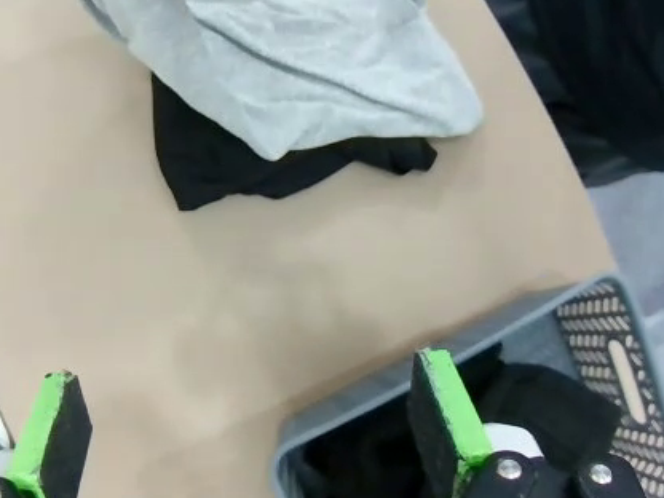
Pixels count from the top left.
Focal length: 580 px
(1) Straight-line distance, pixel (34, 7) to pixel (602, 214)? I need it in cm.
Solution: 148.7 centimetres
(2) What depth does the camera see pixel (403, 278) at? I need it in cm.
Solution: 51.8 centimetres
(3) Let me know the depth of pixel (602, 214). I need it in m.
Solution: 1.524 metres
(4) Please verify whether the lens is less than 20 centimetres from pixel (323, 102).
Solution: no
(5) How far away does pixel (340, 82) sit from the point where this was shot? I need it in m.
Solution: 0.470 metres
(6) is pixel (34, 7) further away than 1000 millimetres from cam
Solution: no
